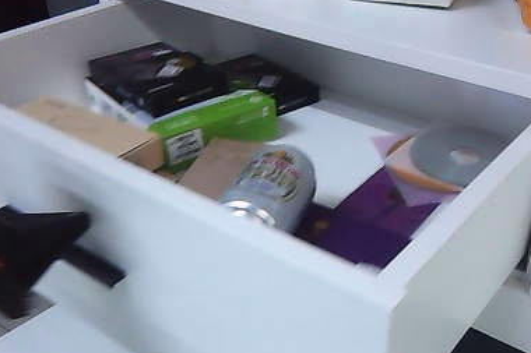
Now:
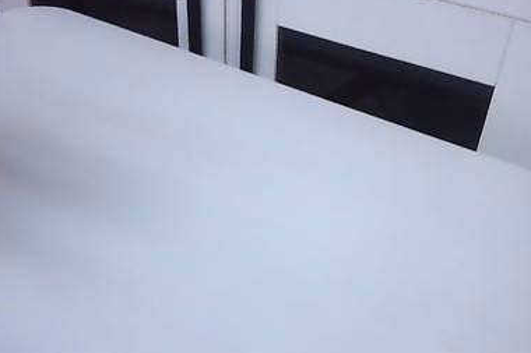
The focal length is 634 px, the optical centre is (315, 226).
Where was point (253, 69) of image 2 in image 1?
hidden
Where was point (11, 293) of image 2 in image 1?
out of view
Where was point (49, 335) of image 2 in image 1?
out of view
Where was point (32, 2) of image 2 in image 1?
hidden
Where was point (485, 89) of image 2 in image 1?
out of view
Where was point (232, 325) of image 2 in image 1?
out of view
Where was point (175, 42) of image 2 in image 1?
hidden
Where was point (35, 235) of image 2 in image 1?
out of view
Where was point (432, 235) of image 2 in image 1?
out of view
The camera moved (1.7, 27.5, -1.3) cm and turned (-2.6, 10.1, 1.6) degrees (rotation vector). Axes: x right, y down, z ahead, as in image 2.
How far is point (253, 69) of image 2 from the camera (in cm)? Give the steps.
Match in image 1: hidden, so can't triangulate
Depth by eye ≈ 77.6 cm
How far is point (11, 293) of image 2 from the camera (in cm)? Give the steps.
Match in image 1: out of view, so can't triangulate
Depth by eye ≈ 41.8 cm
